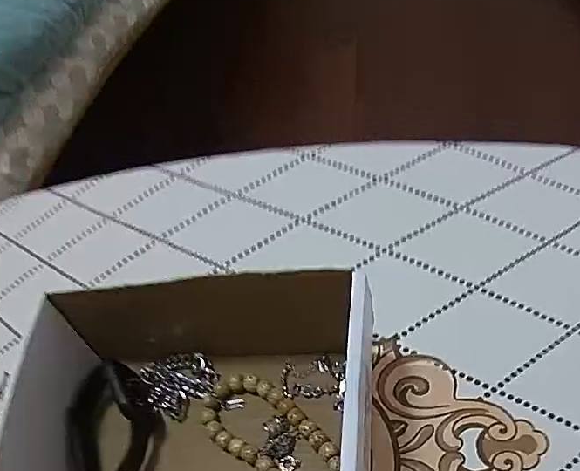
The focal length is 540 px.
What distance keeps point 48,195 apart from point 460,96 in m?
0.981

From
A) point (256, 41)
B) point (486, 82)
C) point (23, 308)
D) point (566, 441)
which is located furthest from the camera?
point (256, 41)

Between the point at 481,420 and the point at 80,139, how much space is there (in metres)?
1.363

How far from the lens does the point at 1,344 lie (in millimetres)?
358

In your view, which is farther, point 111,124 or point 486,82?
point 111,124

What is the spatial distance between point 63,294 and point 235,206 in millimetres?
151

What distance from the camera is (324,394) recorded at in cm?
27.2

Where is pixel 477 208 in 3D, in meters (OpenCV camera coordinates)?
(0.123, -0.021, 0.344)

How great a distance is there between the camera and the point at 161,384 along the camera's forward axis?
293 millimetres

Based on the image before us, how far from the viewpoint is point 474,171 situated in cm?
36.8

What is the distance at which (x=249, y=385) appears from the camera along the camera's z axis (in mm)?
279

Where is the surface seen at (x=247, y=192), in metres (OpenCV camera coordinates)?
(-0.032, -0.032, 0.396)

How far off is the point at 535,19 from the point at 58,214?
1.494 metres

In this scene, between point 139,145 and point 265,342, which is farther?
point 139,145

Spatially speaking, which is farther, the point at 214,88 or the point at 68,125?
the point at 214,88

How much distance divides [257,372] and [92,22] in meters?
0.693

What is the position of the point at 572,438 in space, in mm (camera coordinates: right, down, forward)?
(140, 98, 227)

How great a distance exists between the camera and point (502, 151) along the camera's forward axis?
0.378 m

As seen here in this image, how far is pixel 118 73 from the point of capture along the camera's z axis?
62.74 inches

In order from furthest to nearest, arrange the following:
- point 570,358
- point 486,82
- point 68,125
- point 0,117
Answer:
1. point 486,82
2. point 68,125
3. point 0,117
4. point 570,358

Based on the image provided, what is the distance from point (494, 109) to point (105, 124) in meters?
0.983

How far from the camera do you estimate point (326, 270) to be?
0.241 meters

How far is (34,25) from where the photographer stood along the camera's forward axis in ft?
1.896
